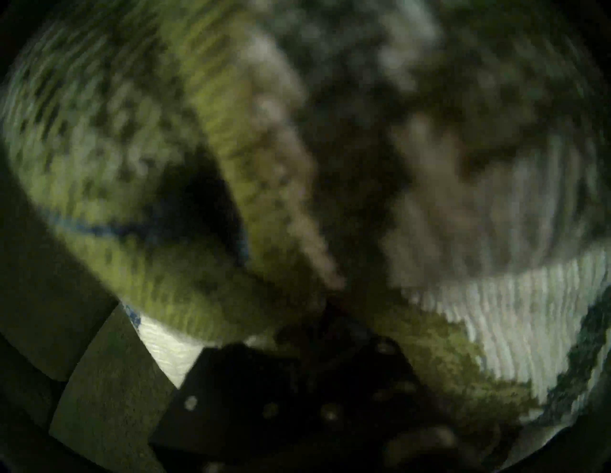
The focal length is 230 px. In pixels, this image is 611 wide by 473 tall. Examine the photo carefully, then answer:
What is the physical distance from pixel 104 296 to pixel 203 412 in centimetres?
41.5

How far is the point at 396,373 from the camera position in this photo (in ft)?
0.211

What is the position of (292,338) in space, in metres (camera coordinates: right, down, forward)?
(-0.004, 0.037, 0.083)

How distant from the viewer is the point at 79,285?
303 millimetres

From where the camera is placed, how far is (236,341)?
8.1 cm

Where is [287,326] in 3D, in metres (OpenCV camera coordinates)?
(-0.006, 0.033, 0.085)

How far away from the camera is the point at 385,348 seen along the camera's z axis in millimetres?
73

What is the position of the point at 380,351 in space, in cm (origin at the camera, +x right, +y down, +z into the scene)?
(2.5, 3.7, 7.2)

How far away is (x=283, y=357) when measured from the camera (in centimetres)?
7.7

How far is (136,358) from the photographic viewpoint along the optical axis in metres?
0.208

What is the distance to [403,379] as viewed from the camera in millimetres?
62

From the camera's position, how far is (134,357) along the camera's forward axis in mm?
210

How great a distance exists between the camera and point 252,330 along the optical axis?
0.082 metres

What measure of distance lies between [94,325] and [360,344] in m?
0.469
